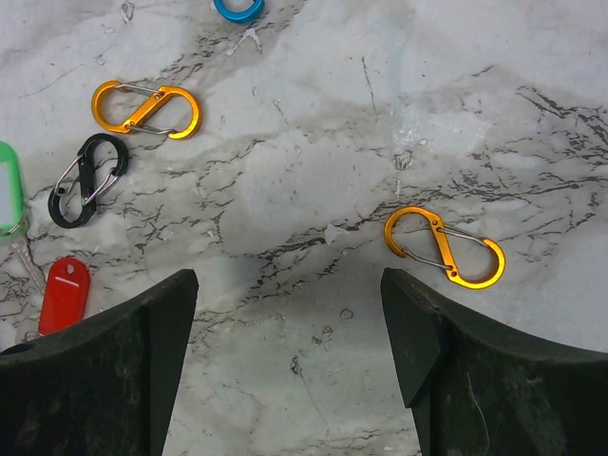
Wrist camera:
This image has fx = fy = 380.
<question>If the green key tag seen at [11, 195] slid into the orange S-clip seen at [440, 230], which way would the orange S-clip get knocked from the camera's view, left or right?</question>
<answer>Right</answer>
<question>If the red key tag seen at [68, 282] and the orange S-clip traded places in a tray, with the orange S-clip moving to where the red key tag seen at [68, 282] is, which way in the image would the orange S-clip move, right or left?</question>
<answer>Left</answer>
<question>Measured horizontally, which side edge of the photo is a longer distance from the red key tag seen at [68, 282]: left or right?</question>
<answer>Right</answer>
